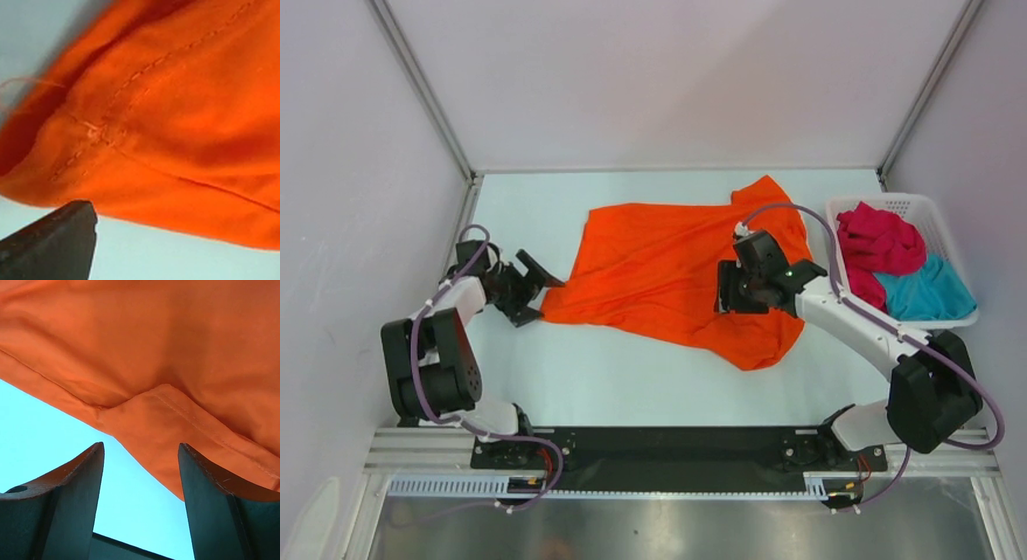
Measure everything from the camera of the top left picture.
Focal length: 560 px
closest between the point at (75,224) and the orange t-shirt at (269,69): the point at (75,224)
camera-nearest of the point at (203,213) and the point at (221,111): the point at (221,111)
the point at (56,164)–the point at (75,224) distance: 2 centimeters
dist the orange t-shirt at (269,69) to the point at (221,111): 2 centimeters
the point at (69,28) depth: 15 centimeters
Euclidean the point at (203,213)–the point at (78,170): 6 centimeters
